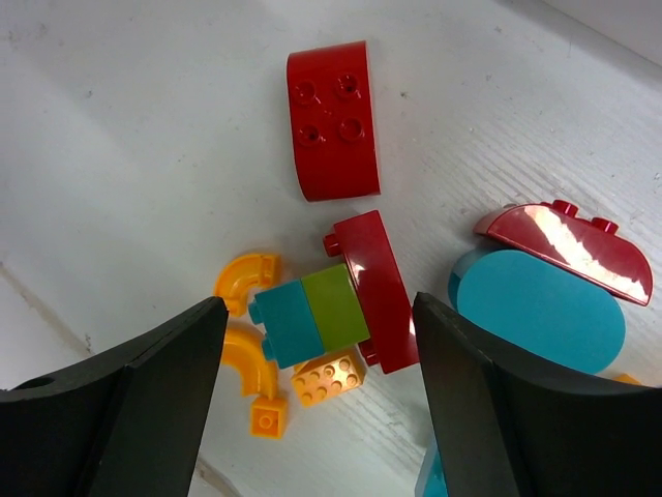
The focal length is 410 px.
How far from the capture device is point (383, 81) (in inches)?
7.40

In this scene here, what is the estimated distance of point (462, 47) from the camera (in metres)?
0.181

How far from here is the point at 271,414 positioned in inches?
7.78

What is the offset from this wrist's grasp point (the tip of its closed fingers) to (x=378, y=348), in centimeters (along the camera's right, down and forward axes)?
(2.3, 1.9, 1.2)

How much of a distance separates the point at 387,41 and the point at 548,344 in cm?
14.7

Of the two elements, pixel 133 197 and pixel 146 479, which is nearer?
pixel 146 479

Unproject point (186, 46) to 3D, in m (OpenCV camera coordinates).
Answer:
(-0.073, -0.102, 0.202)

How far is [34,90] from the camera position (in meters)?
0.217

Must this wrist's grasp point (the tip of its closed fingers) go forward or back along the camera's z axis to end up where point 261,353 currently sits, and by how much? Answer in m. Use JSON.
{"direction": "forward", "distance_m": 0.050}

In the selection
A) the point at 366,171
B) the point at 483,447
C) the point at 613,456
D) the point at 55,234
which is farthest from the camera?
the point at 55,234

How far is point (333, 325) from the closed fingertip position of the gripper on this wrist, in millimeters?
16

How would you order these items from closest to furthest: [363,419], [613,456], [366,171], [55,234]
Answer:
[613,456]
[366,171]
[363,419]
[55,234]

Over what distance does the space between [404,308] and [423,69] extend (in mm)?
108

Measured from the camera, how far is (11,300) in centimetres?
22.7

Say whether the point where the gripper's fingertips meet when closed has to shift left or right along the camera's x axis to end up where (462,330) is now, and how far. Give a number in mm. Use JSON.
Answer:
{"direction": "right", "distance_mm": 39}

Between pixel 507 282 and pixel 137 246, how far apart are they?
7.06 inches

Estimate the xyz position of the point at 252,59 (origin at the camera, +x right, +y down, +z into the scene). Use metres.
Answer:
(-0.039, -0.093, 0.197)

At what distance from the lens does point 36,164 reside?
22.0 cm

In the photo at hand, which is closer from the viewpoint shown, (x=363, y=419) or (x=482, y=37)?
(x=482, y=37)

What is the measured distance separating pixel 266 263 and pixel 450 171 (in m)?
0.096

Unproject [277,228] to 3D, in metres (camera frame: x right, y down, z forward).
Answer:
(-0.027, -0.011, 0.200)

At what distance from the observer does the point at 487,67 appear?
180mm

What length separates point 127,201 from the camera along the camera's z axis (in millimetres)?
213

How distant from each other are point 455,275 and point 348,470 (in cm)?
11.3

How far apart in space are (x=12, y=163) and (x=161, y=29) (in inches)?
4.39

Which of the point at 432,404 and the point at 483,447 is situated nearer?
the point at 483,447

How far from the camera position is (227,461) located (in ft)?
0.697
